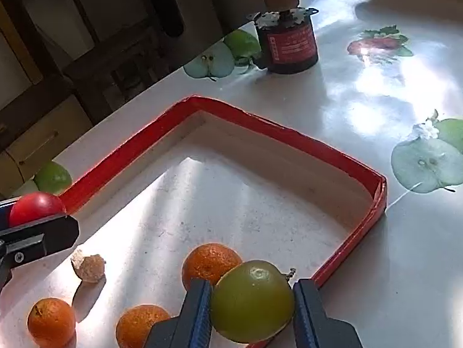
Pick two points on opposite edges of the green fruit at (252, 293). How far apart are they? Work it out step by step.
Physical span: about 2.6 cm
Edges: (252, 260), (252, 342)
Span in the image = 342 - 260 = 82 px
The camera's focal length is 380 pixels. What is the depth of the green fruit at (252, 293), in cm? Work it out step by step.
Depth = focal length * physical span / span in the image = 380 * 2.6 / 82 = 12.0 cm
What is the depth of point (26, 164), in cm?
158.3
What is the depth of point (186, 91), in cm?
39.0
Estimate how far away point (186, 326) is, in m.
0.090
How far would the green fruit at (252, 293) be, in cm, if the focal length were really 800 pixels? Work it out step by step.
Depth = focal length * physical span / span in the image = 800 * 2.6 / 82 = 25.4 cm
